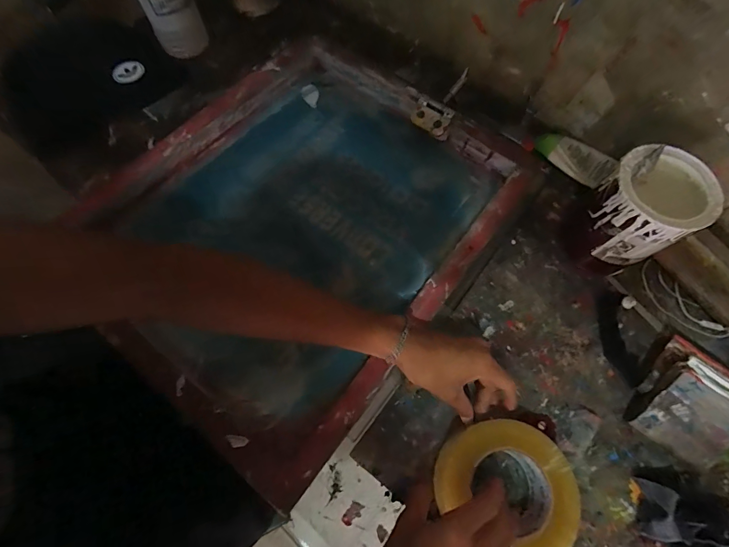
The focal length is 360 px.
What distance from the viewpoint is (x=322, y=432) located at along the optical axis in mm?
383

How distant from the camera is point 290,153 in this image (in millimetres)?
568

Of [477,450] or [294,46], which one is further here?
[294,46]

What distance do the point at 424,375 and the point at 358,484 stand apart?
0.154 metres

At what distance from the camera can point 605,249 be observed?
1.483 feet

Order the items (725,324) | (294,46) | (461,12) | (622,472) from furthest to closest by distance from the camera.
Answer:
(294,46), (461,12), (725,324), (622,472)

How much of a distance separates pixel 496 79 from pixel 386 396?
53.3cm

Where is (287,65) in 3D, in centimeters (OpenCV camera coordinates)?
(-12.9, -34.9, 60.6)

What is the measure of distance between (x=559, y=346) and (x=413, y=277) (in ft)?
0.681

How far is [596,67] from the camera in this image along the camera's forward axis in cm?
49.8

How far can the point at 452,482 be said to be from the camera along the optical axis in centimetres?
36.5

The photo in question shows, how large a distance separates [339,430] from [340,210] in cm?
30.1

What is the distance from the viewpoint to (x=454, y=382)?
1.213 feet

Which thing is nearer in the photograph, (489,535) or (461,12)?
(489,535)

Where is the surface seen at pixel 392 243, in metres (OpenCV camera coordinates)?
(0.040, -0.043, 0.513)

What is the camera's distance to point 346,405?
396 mm

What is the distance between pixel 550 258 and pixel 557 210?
0.082 metres

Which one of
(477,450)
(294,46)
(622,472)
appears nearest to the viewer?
(477,450)

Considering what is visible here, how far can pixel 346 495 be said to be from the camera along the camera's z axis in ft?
1.308

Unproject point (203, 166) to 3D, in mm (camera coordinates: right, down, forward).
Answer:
(-250, -165, 558)

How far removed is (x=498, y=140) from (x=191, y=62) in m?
0.567

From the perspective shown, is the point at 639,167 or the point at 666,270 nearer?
the point at 639,167

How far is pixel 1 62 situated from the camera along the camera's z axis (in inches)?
21.49
